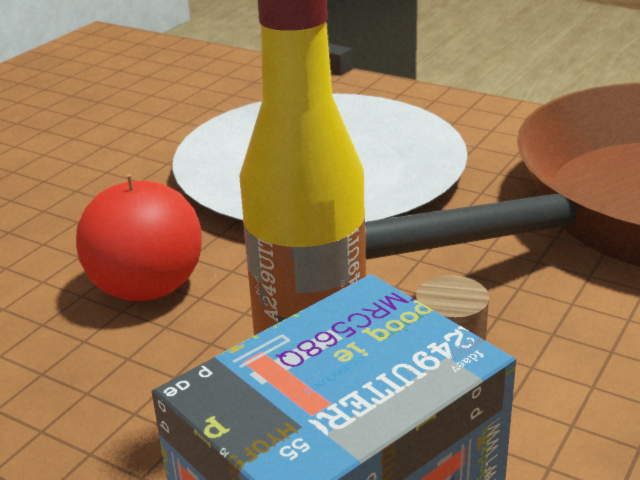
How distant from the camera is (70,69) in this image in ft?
3.153

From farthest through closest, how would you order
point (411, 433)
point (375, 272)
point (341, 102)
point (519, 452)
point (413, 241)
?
point (341, 102), point (375, 272), point (413, 241), point (519, 452), point (411, 433)

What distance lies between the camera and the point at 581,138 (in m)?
0.750

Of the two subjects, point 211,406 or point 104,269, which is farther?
point 104,269

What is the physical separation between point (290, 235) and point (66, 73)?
59.3 cm

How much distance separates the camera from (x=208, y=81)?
920mm

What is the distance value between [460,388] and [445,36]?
2.775 metres

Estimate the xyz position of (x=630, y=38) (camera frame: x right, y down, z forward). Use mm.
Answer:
(945, -613, 2875)

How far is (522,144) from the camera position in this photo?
681mm

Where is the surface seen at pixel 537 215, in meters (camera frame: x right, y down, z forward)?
(0.137, -0.015, 0.594)

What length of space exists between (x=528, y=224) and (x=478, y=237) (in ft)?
0.128

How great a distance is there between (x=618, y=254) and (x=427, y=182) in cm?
15.1

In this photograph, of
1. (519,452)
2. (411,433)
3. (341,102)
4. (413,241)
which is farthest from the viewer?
(341,102)

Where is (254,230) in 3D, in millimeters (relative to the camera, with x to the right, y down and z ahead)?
(-31, -4, 448)

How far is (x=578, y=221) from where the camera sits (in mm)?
624

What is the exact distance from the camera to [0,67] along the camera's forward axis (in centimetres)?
97.4

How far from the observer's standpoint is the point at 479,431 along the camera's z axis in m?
0.298

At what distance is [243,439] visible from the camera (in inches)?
10.60

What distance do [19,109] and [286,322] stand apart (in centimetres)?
64.2

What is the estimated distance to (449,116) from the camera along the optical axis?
82.9cm

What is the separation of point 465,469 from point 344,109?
551 mm
